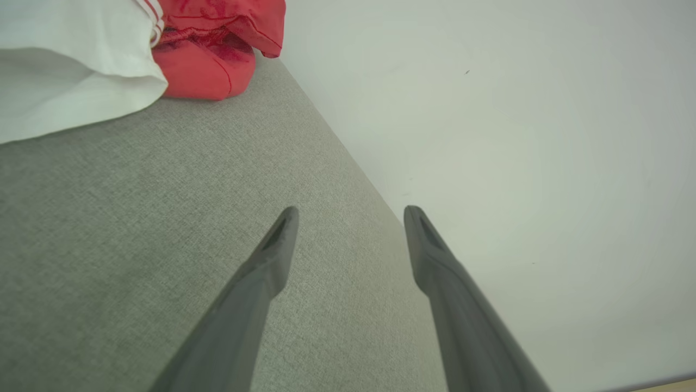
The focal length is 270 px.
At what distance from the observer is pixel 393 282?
1.154ft

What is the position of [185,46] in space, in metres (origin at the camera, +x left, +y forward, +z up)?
(0.125, 0.195, 0.124)

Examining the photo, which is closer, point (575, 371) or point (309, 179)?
point (309, 179)

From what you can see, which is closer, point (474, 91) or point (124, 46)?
point (124, 46)

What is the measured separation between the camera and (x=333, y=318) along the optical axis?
0.232 metres

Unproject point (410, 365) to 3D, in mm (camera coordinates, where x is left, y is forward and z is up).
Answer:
(-72, 300, -181)

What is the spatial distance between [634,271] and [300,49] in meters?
1.076

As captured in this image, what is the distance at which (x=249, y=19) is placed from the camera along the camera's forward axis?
0.724 feet

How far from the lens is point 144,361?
0.406 feet

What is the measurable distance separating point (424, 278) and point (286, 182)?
20.1cm

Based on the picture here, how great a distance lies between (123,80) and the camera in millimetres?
150

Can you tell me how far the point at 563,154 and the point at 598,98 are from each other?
0.126m

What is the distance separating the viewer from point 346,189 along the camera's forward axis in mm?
362

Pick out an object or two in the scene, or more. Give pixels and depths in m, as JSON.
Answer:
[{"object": "garment", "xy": [211, 66], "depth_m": 0.208}]

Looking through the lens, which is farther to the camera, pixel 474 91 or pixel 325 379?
pixel 474 91

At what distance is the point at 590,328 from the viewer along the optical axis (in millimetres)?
858

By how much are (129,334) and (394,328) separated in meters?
0.254

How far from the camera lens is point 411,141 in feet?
1.982
